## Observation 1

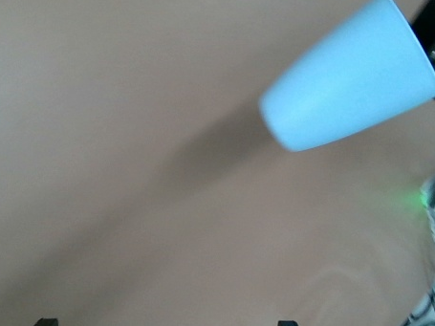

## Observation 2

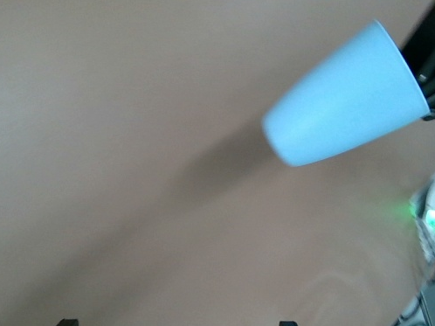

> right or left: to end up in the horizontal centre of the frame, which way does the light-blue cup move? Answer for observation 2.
left
